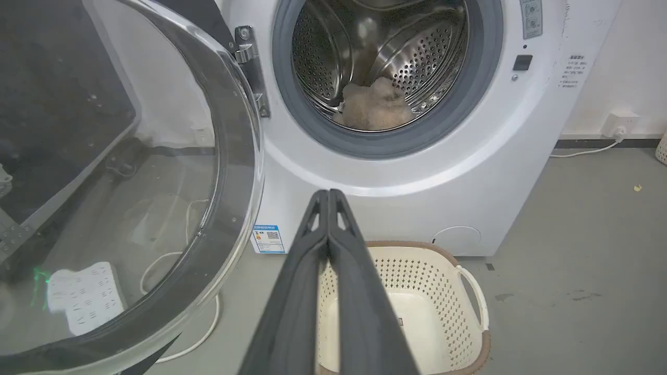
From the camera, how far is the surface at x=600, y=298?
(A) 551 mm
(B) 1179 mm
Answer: (A) 551 mm
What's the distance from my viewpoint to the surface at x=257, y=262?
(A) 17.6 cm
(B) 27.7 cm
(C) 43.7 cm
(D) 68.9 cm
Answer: (D) 68.9 cm
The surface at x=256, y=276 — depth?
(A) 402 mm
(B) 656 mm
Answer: (B) 656 mm
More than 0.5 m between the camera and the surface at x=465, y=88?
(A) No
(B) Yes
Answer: (A) No
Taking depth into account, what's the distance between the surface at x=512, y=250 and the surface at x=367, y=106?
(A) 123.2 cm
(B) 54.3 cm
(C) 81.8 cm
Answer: (B) 54.3 cm
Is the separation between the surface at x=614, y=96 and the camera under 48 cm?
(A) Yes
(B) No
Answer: (B) No
